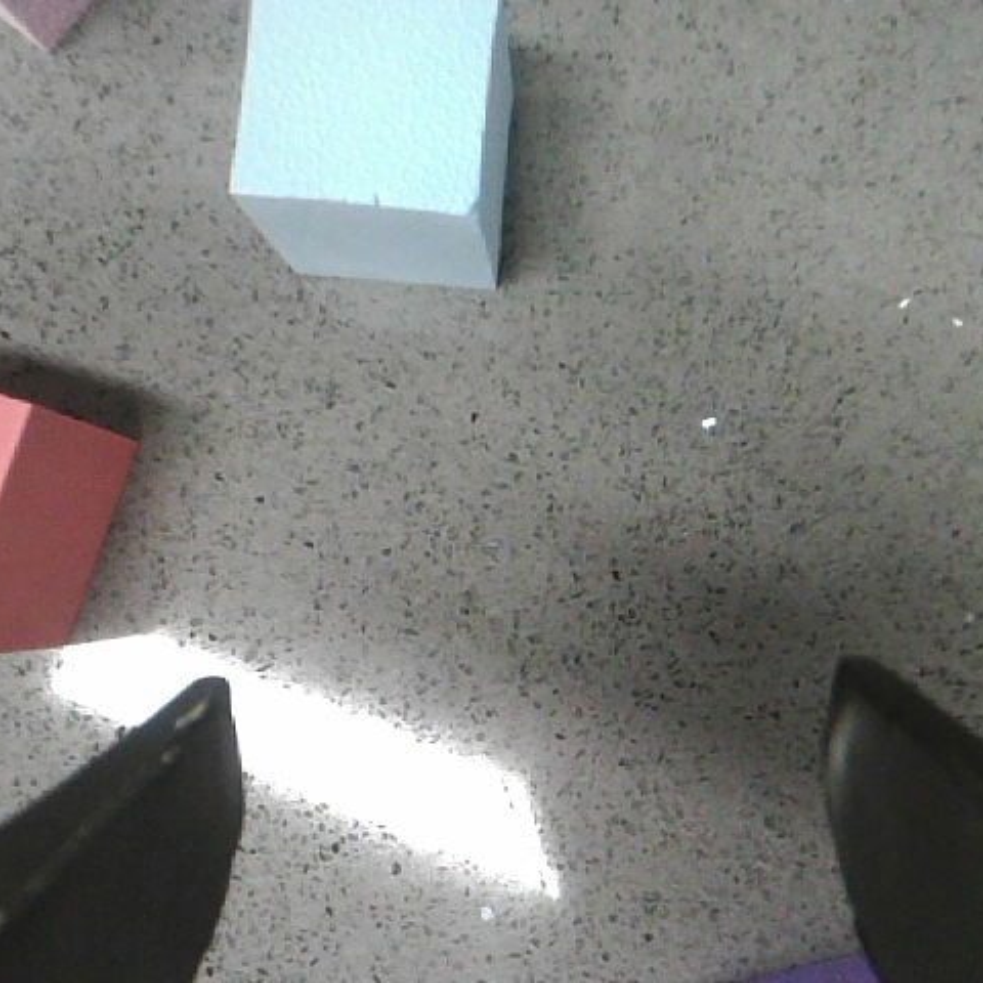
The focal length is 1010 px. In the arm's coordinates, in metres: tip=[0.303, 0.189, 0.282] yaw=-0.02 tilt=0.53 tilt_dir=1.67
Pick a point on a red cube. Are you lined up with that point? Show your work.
Red cube: pixel (1, 490)
Going straight down, the gripper lands at: (594, 679)
Error right in the image ≈ -0.134 m
Error up in the image ≈ 0.048 m
Image right, in the arm's axes = (cos(yaw), sin(yaw)) = (cos(-0.02), sin(-0.02)) = (1.000, -0.020)
Image up, in the arm's axes = (-sin(yaw), cos(yaw)) = (0.020, 1.000)
Move = error right × image right + error up × image up = -0.134 × (1.000, -0.020) + 0.048 × (0.020, 1.000) = (-0.133, 0.051) m
Goal = tip + move = (0.303, 0.189) + (-0.133, 0.051) = (0.170, 0.240) m
Distance to move = √((-0.133)² + 0.051²) = 0.142 m
Lined up (within 0.02 m)? 0.142 ≥ 0.02, so no
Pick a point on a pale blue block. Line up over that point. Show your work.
Pale blue block: pixel (375, 101)
Going straight down, the gripper lands at: (594, 679)
Error right in the image ≈ -0.045 m
Error up in the image ≈ 0.136 m
Image right, in the arm's axes = (cos(yaw), sin(yaw)) = (cos(-0.02), sin(-0.02)) = (1.000, -0.020)
Image up, in the arm's axes = (-sin(yaw), cos(yaw)) = (0.020, 1.000)
Move = error right × image right + error up × image up = -0.045 × (1.000, -0.020) + 0.136 × (0.020, 1.000) = (-0.042, 0.137) m
Goal = tip + move = (0.303, 0.189) + (-0.042, 0.137) = (0.261, 0.326) m
Distance to move = √((-0.042)² + 0.137²) = 0.143 m
Already lined up (within 0.02 m)? 0.143 ≥ 0.02, so no
